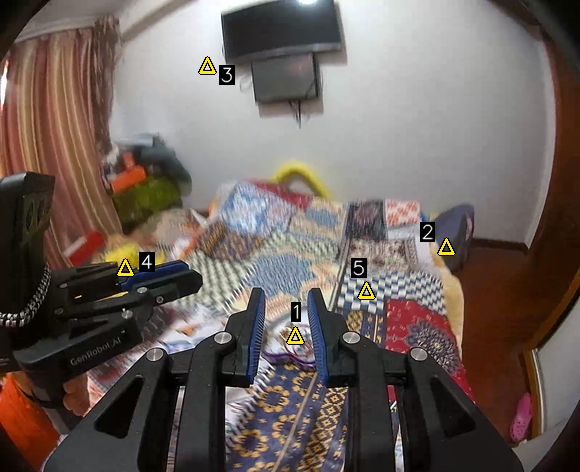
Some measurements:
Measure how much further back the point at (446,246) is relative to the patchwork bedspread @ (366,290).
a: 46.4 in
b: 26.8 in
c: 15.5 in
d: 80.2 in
b: 26.8 in
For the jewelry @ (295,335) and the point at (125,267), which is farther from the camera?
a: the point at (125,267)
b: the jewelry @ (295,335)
b: the jewelry @ (295,335)
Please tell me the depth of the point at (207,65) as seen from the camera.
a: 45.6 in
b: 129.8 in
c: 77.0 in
a: 45.6 in
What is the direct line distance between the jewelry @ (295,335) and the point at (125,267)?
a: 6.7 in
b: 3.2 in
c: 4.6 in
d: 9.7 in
d: 9.7 in
